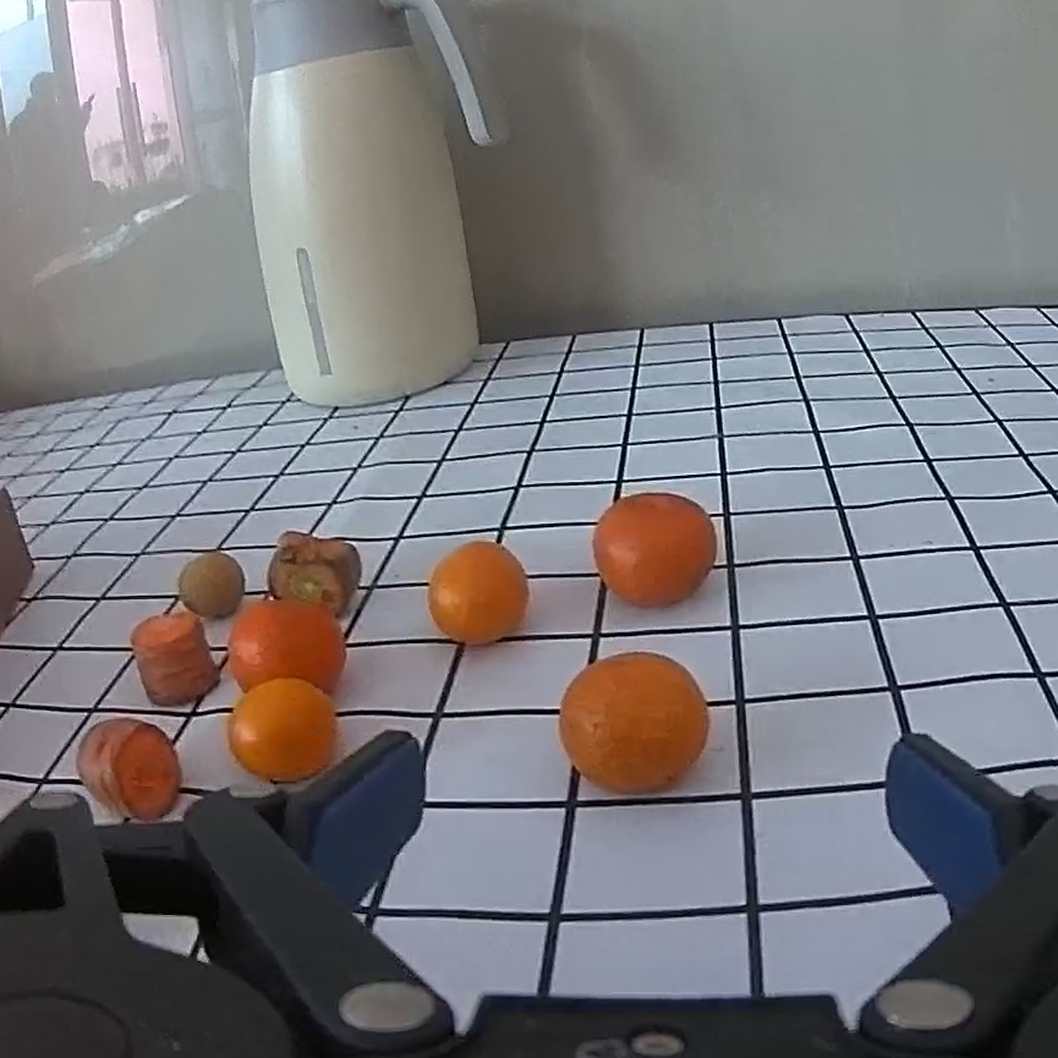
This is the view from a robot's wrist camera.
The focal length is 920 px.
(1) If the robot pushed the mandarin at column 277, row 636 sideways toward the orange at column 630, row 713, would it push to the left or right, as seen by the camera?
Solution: right
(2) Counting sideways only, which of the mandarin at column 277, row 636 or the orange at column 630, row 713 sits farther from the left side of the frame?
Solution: the orange
